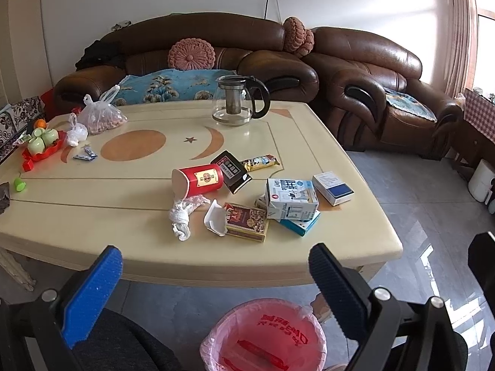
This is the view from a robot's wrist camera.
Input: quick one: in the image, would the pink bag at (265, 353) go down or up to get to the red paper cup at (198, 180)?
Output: Up.
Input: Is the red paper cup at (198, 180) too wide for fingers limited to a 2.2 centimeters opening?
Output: Yep.
